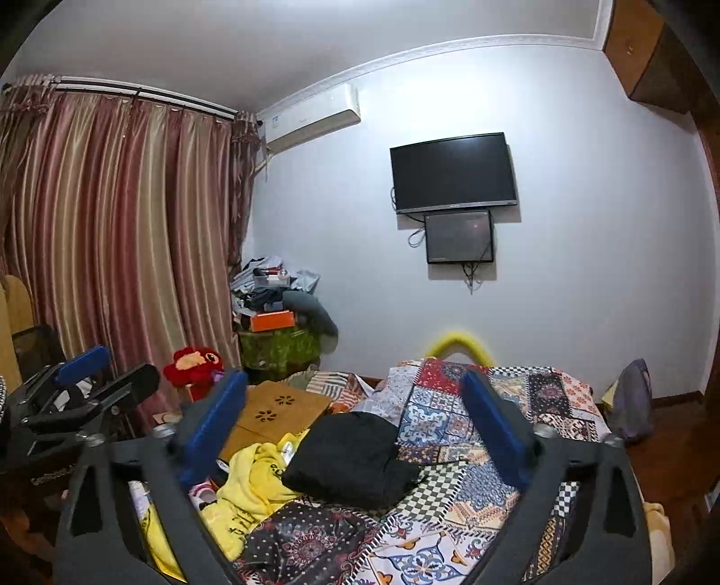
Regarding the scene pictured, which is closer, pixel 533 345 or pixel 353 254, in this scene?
pixel 533 345

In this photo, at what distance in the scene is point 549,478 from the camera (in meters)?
0.05

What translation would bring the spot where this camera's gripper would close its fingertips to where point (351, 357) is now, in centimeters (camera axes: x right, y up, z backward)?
(0.4, -38.8, -184.0)

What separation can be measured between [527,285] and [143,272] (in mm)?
2262

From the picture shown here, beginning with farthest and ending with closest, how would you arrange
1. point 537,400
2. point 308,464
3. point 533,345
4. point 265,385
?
point 533,345 > point 265,385 > point 537,400 > point 308,464

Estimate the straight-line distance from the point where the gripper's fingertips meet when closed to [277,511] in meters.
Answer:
0.50

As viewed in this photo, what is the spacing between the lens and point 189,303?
166.2 cm

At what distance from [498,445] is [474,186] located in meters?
1.55

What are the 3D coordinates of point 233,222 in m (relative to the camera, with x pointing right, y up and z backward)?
(-0.945, 0.607, -2.052)

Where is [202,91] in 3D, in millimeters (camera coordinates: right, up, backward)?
(-1170, 1628, -1507)

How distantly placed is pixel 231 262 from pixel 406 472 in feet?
6.64

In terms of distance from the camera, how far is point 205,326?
5.692ft

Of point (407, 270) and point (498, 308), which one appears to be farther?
point (407, 270)

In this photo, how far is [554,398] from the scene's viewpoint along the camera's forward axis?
2.070ft

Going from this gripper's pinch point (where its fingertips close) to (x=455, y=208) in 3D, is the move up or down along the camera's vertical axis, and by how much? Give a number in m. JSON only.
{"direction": "up", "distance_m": 0.533}

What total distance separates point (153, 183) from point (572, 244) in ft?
8.40

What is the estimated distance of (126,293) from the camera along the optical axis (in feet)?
4.21

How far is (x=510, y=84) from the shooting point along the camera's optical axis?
43.73 inches

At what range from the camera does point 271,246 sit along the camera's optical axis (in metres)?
2.22

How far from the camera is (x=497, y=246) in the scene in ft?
4.52

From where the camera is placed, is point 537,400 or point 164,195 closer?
point 537,400

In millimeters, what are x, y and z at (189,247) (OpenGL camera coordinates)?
(-1100, 340, -1645)

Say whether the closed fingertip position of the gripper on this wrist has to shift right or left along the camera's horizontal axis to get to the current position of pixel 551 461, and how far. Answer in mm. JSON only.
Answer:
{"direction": "right", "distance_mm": 57}

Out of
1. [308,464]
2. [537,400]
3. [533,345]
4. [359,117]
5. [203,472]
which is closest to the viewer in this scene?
[203,472]

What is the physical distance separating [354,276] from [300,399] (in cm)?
102.0

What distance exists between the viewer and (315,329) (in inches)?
78.34

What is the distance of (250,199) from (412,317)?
1.66m
